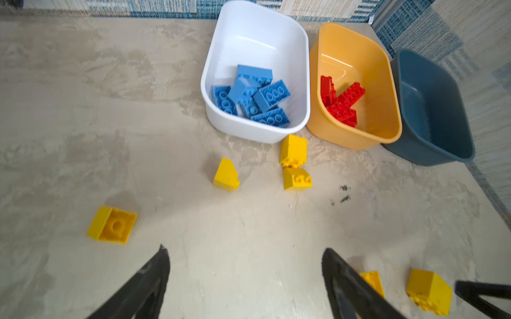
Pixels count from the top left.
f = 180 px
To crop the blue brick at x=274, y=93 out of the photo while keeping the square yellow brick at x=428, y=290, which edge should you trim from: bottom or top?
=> Top.
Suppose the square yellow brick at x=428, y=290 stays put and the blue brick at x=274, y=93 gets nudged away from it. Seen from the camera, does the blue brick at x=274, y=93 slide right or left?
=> Left.
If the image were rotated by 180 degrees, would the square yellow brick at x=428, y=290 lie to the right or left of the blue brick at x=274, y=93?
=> Left.
